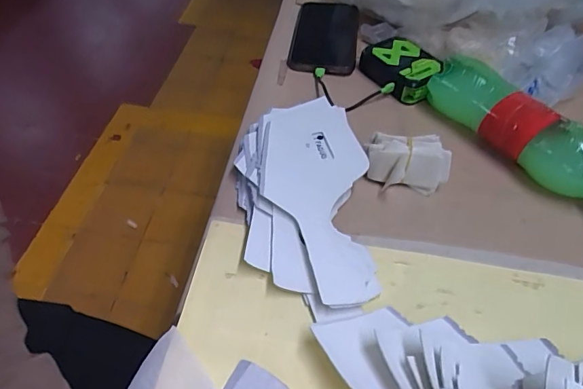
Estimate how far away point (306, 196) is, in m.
0.37
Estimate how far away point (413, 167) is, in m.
0.39
